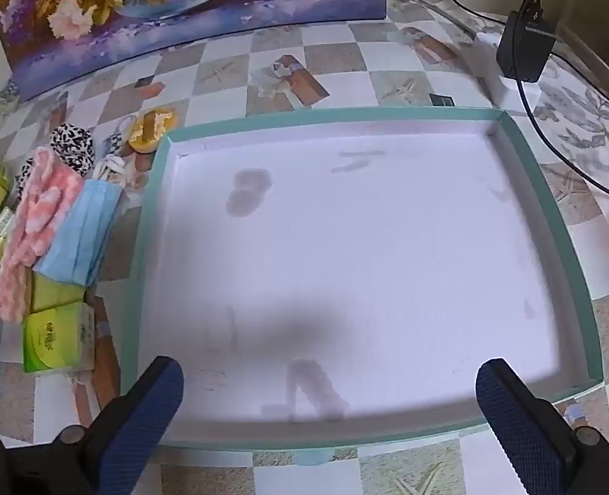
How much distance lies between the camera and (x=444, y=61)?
342 millimetres

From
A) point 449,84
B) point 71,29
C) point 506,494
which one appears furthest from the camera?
point 71,29

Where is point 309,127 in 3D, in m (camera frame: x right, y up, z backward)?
(0.003, 0.099, -0.279)

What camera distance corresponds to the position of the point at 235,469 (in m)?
0.178

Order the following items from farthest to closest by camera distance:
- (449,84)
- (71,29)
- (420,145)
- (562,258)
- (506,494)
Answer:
(71,29) → (449,84) → (420,145) → (562,258) → (506,494)

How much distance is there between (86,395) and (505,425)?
0.257m

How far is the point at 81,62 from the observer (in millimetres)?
406

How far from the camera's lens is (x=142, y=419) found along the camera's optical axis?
0.248 feet

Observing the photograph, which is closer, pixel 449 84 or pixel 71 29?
pixel 449 84

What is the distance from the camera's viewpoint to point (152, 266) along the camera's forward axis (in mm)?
238

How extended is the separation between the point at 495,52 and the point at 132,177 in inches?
15.77

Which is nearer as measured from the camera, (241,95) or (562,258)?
(562,258)

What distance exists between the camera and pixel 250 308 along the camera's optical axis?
0.225m

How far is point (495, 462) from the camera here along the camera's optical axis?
16.4 centimetres

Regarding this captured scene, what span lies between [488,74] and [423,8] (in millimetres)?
196

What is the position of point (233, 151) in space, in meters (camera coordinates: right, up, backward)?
(-0.061, 0.082, -0.290)

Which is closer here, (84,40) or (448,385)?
(448,385)

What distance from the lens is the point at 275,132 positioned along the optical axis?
0.282 meters

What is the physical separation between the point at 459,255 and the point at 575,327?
10.1 centimetres

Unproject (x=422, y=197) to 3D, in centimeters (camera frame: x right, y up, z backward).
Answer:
(8.8, 3.8, -25.3)

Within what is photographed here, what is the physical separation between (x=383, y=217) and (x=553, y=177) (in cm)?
17.5

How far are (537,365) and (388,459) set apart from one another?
0.116m

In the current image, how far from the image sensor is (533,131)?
28.8 cm
